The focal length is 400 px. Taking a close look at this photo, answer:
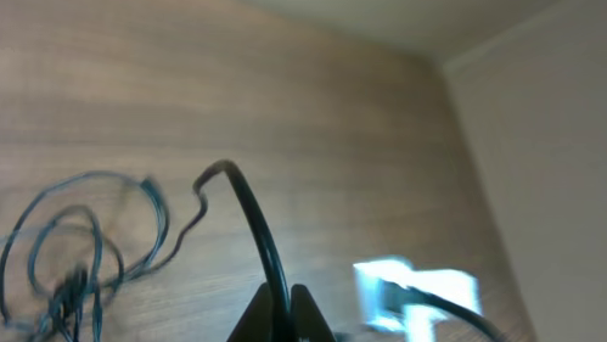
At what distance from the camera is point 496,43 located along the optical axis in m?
0.851

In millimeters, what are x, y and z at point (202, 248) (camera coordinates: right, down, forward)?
(-104, 80, 402)

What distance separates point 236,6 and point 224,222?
31.5 centimetres

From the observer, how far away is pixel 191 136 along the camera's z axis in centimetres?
43.5

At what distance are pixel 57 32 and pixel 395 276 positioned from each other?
38.2 cm

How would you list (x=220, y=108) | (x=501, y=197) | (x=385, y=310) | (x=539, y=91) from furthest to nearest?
1. (x=501, y=197)
2. (x=539, y=91)
3. (x=220, y=108)
4. (x=385, y=310)

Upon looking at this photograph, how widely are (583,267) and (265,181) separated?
0.651m

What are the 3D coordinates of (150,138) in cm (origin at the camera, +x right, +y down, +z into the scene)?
(-15.9, -3.4, 40.2)

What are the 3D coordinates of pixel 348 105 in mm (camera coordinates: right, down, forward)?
(73, -108, 651)

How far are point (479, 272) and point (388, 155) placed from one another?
29.7 centimetres

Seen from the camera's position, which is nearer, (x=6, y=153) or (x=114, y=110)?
(x=6, y=153)

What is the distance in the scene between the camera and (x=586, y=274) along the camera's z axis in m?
0.753

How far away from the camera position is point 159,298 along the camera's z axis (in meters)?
0.357

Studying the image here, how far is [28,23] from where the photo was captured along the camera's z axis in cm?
35.6

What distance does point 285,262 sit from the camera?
1.529 feet

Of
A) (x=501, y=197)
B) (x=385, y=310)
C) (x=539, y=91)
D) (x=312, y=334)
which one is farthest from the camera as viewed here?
(x=501, y=197)

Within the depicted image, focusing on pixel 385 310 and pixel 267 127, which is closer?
pixel 385 310

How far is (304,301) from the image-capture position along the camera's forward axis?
81 millimetres

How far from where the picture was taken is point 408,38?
2.580 ft

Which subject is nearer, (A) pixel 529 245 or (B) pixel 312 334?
(B) pixel 312 334

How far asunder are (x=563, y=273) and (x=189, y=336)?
0.736 m

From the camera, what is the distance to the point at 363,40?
753 millimetres

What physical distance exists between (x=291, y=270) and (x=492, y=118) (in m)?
0.624
